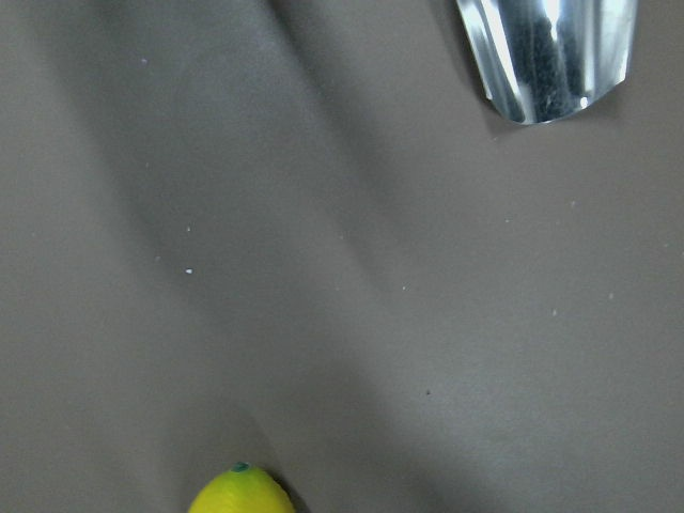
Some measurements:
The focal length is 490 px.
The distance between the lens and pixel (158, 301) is 29.5cm.
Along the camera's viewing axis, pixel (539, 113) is 26.9cm out.
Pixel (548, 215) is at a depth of 28.3cm.
